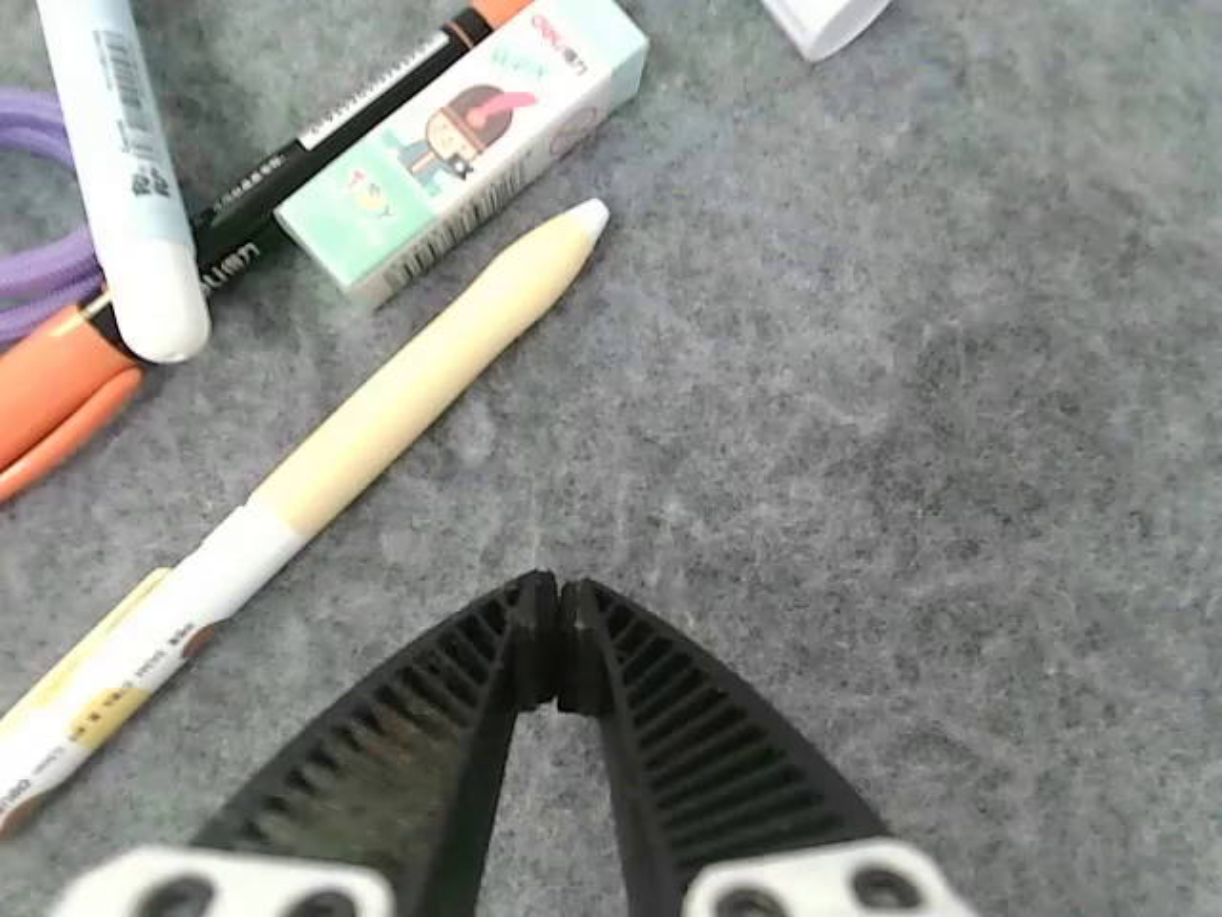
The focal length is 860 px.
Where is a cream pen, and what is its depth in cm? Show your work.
Position in the image: (392, 409)
Endpoints: (265, 477), (319, 532)
Apparent size = √((319 - 265)² + (532 - 477)²) = 77 px
Physical size ≈ 1.1 cm
Distance from the camera = focal length × physical size / apparent size = 860 × 1.1 / 77 = 12.3 cm
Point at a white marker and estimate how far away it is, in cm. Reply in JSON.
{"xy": [125, 191], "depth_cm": 12.0}
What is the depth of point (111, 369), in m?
0.128
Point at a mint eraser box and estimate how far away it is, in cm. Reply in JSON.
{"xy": [468, 134], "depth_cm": 12.8}
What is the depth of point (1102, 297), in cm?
14.6
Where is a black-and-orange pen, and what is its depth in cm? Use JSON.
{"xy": [335, 125], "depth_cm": 13.2}
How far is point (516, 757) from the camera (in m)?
0.133
